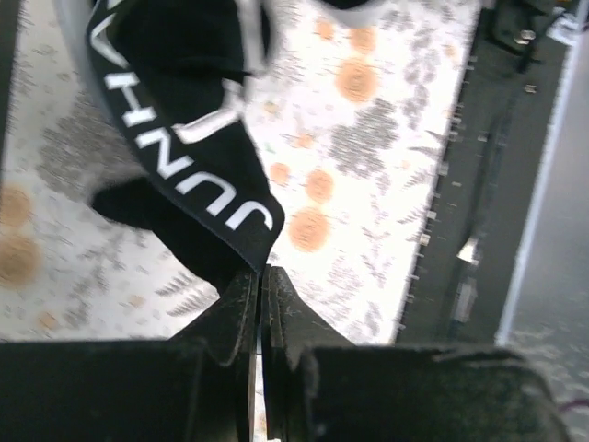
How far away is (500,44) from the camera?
42.0 centimetres

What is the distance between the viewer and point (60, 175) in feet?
0.957

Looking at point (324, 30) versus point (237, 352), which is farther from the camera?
point (324, 30)

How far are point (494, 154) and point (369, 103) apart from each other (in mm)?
151

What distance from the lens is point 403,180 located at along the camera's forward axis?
0.390 meters

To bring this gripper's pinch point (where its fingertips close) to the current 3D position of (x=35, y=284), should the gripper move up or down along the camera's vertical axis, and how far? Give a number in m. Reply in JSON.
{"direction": "down", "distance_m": 0.027}

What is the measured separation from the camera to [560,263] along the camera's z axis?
0.451 metres

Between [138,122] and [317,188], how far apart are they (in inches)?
9.38

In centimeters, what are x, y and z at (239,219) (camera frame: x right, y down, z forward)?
(-1.9, 0.0, 13.4)

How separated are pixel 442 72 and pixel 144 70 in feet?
1.127

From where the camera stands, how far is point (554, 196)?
448 millimetres

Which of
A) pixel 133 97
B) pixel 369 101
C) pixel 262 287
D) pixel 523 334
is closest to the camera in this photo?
pixel 262 287

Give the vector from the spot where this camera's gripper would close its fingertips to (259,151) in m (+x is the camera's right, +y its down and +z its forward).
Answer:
(-0.019, -0.080, 0.194)

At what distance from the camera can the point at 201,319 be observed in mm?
90

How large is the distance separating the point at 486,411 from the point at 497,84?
467mm

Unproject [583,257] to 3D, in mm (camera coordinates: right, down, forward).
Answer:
(326, 41, 462)

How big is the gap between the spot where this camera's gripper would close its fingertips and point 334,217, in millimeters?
224

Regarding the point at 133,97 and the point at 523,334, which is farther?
the point at 523,334

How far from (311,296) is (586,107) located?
384 millimetres

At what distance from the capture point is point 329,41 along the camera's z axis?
36.4 centimetres

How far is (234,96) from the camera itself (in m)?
0.169

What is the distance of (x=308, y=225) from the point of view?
358 mm

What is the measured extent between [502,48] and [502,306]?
27.0 centimetres

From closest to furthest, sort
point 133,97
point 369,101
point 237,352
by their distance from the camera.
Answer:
point 237,352 < point 133,97 < point 369,101

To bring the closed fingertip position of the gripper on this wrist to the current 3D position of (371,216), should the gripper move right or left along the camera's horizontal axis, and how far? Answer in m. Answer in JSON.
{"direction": "right", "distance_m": 0.083}

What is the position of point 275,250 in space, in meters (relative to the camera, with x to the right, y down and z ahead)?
(-0.017, 0.026, 0.348)

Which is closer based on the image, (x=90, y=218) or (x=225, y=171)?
(x=225, y=171)
